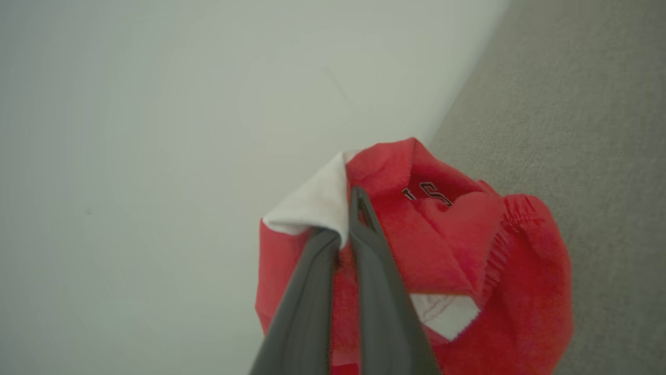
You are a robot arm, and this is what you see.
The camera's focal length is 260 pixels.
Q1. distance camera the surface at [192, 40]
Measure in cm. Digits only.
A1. 22.3

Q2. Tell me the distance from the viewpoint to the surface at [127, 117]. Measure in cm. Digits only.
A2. 21.9

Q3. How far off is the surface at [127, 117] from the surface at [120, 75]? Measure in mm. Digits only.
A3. 34

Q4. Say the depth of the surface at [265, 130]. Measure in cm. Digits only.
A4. 27.0

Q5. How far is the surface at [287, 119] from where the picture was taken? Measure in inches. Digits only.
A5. 10.8

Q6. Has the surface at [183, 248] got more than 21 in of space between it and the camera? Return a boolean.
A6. False

